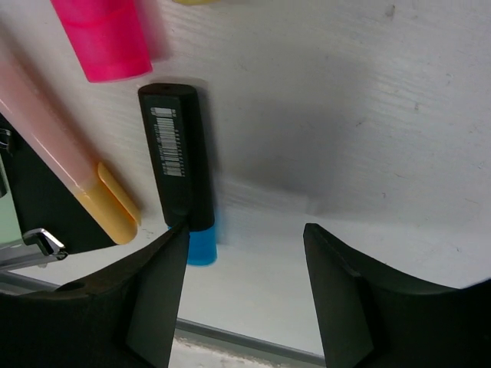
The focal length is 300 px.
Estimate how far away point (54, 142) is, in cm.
13.1
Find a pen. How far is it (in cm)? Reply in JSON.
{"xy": [28, 110], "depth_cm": 12.2}
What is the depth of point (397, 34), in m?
0.098
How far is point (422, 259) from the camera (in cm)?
16.9
